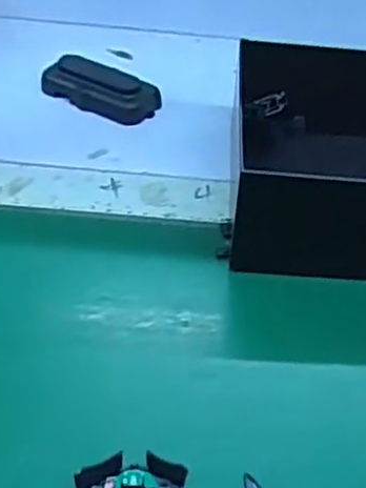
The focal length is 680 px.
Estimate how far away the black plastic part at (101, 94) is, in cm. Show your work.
Edges: (44, 69), (157, 111)
Real span ≈ 10.7 cm
Span in the image = √((157 − 44)² + (111 − 69)²) = 121 px
Distance = focal length × real span / span in the image = 680 × 10.7 / 121 = 60.1 cm
